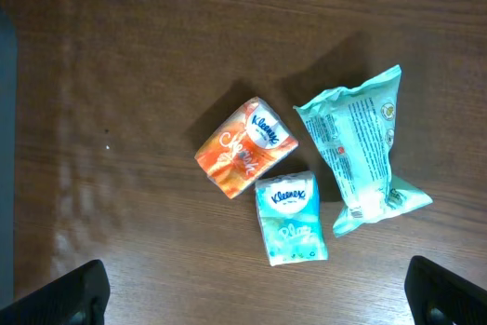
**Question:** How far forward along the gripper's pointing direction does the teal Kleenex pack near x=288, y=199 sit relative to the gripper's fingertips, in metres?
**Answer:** 0.144 m

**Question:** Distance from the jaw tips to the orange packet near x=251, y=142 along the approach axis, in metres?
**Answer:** 0.163 m

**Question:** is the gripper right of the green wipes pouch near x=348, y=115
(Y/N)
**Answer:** N

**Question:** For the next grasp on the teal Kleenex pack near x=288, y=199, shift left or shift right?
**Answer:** Right

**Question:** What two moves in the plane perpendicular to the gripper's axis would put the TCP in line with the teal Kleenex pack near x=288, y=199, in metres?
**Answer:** Right by 0.025 m; down by 0.062 m

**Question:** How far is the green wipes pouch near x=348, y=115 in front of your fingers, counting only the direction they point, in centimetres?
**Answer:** 14.5 cm

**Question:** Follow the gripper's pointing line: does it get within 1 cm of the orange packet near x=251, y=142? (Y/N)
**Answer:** N

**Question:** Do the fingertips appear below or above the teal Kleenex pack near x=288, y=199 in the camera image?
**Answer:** Below

